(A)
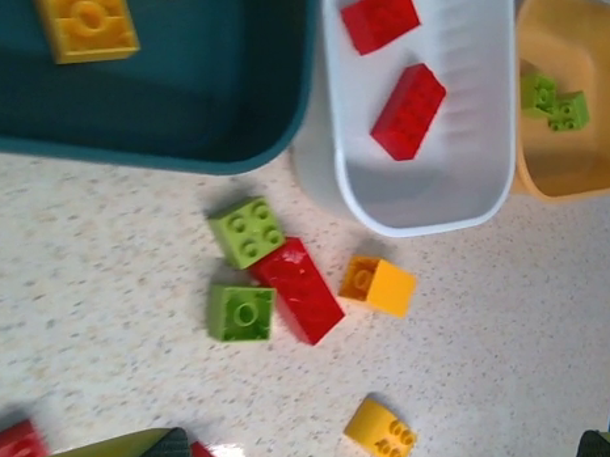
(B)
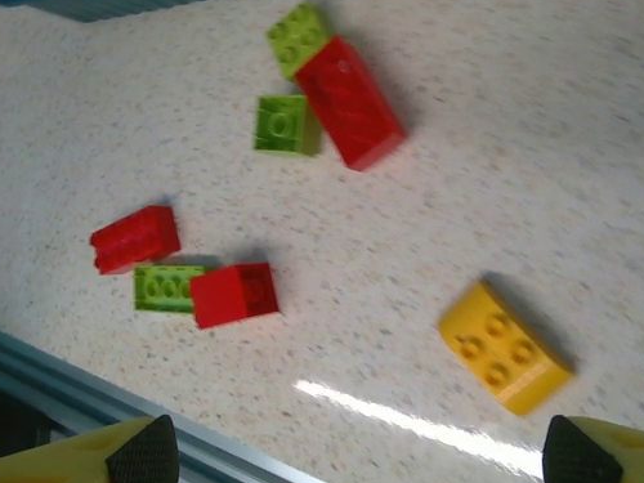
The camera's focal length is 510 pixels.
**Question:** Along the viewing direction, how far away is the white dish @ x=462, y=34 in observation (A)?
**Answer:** 38.2 centimeters

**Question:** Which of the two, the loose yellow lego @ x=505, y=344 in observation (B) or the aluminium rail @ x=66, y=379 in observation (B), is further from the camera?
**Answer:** The aluminium rail

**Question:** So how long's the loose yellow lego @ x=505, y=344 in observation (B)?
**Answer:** 5.8 centimeters

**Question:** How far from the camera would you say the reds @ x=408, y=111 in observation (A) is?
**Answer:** 36.0 centimeters

